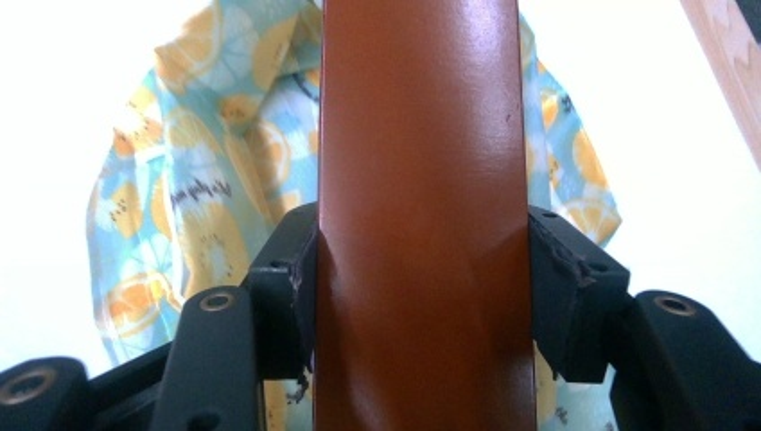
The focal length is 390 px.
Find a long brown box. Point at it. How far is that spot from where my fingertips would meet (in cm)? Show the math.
Where the fingertips would meet: pixel (410, 245), depth ~ 11.2 cm
Long brown box: pixel (419, 180), depth ~ 8.6 cm
Ahead = object depth - fingertip depth = 8.6 - 11.2 = -2.6 cm
Right of the fingertips ~ 0.0 cm
Down from the fingertips ~ -1.6 cm
Total distance = sqrt(ahead**2 + right**2 + down**2) = sqrt((-2.6)**2 + 0.0**2 + (-1.6)**2) = 3.1 cm
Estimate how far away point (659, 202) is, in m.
0.265
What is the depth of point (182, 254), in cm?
14.5
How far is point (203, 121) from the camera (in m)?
0.173
